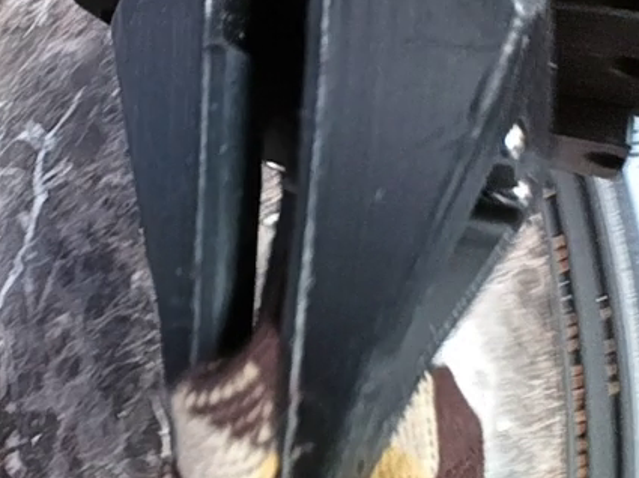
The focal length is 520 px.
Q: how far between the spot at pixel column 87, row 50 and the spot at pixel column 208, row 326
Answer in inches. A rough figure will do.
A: 14 in.
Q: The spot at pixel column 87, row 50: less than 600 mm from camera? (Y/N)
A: Y.
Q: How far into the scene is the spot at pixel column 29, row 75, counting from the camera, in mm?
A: 332 mm.
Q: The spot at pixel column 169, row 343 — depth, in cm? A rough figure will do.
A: 6 cm.
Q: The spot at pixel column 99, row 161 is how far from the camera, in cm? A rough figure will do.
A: 31 cm.
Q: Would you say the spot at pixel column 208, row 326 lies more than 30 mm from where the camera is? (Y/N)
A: Y.
